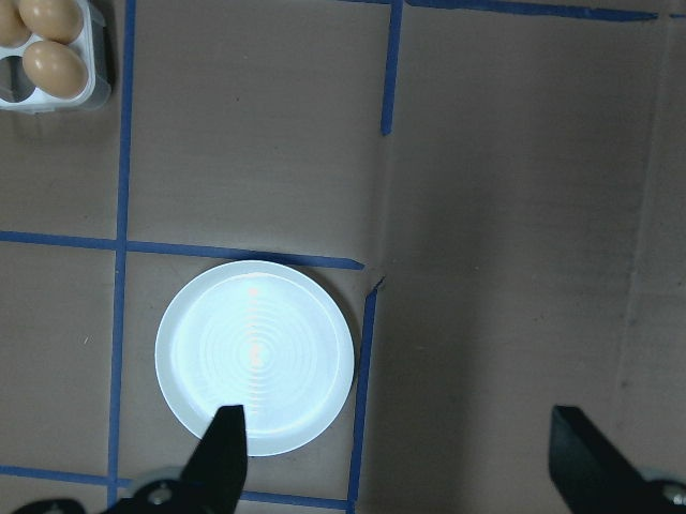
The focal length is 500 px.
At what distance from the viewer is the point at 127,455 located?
19.02 inches

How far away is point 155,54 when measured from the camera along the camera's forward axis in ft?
1.46

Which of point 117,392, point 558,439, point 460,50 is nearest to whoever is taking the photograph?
point 558,439

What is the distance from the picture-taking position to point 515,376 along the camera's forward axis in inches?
18.02

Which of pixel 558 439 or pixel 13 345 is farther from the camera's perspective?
pixel 13 345

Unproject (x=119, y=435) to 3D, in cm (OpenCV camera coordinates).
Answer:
(-22.2, 17.3, 48.1)

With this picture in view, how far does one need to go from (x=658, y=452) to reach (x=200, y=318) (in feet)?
1.45

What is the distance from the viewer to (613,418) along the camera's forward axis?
1.501 ft

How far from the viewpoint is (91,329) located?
47.2cm

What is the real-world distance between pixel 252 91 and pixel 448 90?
6.85 inches

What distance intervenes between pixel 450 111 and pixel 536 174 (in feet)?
0.31

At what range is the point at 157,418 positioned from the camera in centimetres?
47.8

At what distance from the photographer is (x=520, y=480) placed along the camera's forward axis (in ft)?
1.53

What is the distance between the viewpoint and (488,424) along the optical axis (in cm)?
46.3

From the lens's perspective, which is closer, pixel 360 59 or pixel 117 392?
pixel 360 59

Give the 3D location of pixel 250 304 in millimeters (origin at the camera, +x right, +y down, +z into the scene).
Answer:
(-90, 44, 457)

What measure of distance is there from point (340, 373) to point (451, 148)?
0.23 meters

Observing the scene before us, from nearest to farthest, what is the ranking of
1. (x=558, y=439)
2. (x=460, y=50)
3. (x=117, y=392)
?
1. (x=558, y=439)
2. (x=460, y=50)
3. (x=117, y=392)

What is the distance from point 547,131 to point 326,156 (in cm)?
19.6

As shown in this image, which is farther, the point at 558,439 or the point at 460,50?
the point at 460,50

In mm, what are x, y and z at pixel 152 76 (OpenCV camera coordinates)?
(-175, -163, 446)

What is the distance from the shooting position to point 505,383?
1.506 feet

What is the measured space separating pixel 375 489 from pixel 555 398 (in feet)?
0.62
